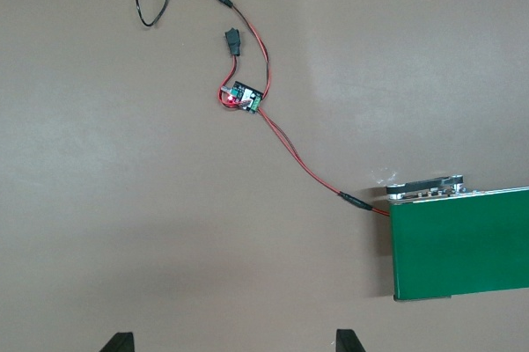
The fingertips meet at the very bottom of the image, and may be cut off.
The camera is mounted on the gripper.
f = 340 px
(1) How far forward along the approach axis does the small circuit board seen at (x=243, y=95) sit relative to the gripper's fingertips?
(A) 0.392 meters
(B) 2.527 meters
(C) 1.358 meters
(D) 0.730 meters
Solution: A
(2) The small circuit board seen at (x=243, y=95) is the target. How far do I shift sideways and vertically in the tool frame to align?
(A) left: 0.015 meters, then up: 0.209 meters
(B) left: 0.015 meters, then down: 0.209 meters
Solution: A
